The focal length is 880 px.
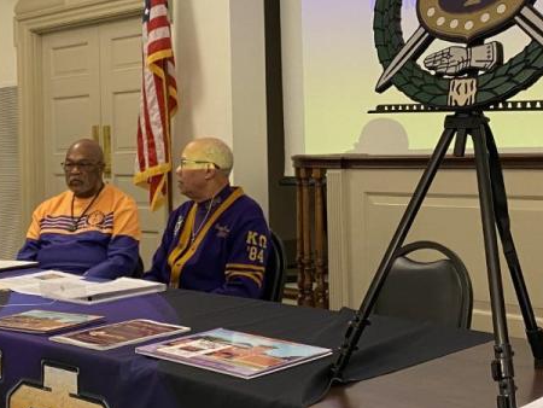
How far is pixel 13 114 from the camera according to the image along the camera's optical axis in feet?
19.6

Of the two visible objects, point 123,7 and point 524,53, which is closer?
point 524,53

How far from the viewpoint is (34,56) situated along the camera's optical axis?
229 inches

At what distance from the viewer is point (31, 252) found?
11.9ft

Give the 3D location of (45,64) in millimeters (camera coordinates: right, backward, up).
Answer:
(-1511, -5785, 931)

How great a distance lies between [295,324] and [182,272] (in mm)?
1215

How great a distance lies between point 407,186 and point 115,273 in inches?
53.4

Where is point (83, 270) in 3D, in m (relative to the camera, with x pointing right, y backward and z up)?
(-0.73, -3.46, -0.26)

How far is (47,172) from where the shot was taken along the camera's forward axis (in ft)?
19.3

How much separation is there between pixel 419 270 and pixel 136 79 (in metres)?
3.00

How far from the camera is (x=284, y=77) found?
686 cm

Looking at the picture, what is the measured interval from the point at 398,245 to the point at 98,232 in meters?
2.05

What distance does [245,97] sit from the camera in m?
4.65

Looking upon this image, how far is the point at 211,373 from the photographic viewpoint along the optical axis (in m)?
1.70

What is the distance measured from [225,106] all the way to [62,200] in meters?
1.26

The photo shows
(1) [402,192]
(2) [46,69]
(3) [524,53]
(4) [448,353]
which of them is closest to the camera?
(3) [524,53]

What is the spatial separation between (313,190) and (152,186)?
3.27ft

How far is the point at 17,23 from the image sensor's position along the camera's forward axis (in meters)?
5.84

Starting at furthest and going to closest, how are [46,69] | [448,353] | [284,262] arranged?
[46,69] → [284,262] → [448,353]

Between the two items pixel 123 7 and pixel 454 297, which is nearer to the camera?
pixel 454 297

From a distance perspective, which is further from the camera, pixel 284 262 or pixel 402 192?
pixel 402 192

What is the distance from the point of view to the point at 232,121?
4581 mm

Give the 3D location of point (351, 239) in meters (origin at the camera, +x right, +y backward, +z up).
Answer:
(0.37, -4.11, -0.16)
